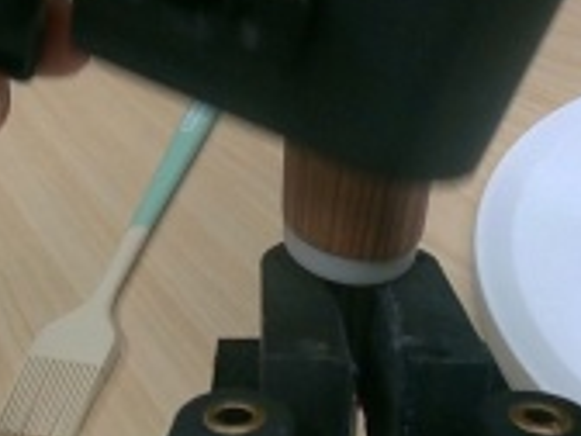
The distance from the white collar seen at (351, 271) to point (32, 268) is 9.0 in.
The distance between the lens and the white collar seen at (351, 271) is 4.3 in.
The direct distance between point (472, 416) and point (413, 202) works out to 1.2 in.
